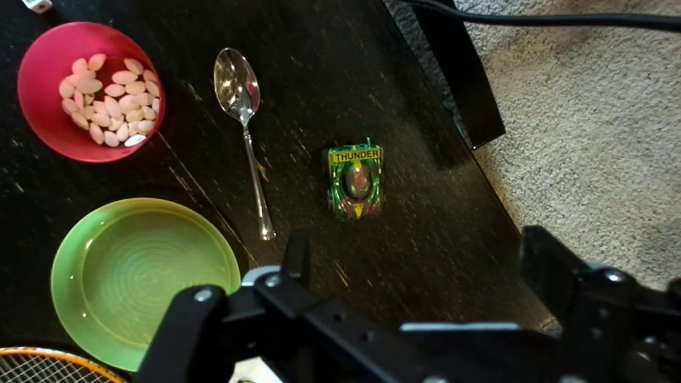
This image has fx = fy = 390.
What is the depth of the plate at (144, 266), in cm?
39.4
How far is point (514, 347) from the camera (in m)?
0.090
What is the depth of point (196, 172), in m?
0.408
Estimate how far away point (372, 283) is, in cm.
44.2
